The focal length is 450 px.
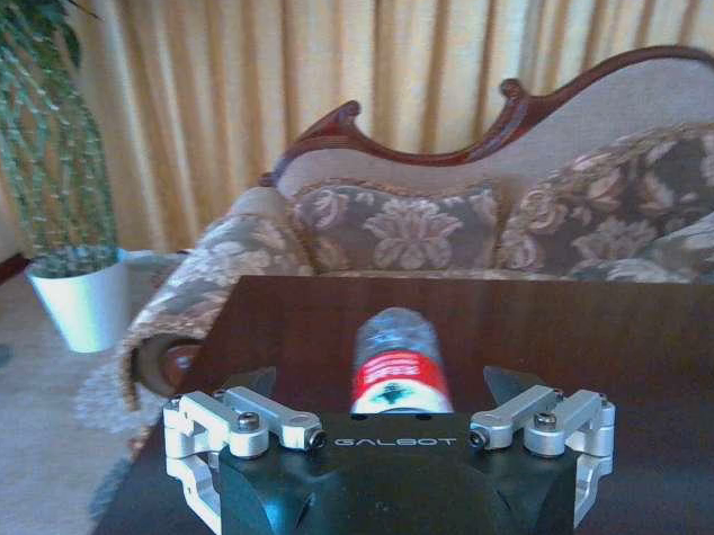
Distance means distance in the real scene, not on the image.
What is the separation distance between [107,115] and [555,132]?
196.7 cm

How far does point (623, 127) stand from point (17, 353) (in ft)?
7.91

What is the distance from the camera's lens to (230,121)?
2121mm

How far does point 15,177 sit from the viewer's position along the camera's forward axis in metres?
1.48

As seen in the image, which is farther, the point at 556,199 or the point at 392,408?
the point at 556,199

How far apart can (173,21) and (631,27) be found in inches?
78.84

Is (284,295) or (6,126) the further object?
(6,126)

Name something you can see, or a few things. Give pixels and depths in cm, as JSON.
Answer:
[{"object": "bottle", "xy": [399, 351], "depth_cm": 31.9}]

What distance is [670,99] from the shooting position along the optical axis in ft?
4.88

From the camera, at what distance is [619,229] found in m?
1.40

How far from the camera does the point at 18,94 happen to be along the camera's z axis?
4.566 ft

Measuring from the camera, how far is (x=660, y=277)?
3.936ft

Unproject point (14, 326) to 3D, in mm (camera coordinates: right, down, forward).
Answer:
(-1490, 255, 1913)

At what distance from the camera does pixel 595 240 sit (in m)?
1.40

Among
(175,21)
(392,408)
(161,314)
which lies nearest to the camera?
(392,408)

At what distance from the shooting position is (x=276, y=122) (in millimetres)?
2108

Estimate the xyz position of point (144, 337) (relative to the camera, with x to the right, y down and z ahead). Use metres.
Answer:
(-0.413, 0.136, 0.860)

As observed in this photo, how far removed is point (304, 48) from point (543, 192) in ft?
4.08
